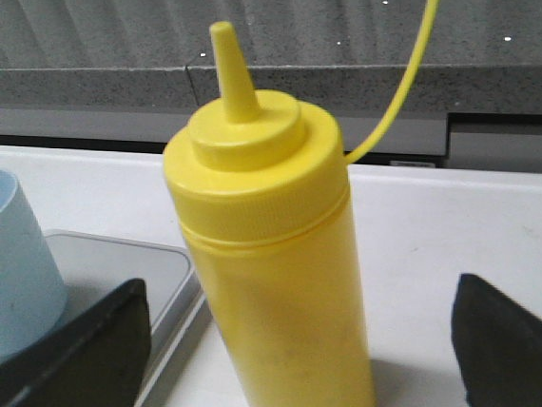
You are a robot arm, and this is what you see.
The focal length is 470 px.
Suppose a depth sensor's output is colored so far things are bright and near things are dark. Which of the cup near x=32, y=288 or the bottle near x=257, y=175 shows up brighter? The cup
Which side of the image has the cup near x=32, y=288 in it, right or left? Left
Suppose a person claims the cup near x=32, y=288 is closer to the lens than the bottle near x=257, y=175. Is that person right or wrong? Wrong
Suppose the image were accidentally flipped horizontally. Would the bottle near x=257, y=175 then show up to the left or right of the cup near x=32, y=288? Left
